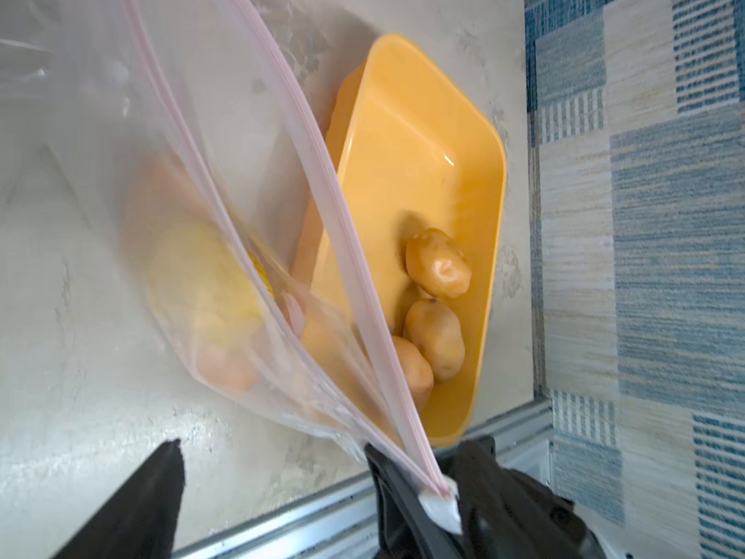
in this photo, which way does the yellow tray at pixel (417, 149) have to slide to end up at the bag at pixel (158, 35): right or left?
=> left
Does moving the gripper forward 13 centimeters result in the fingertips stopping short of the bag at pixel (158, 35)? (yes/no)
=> yes
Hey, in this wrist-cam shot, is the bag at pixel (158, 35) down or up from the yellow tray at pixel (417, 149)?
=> up
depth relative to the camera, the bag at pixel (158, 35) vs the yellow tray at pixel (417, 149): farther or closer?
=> closer
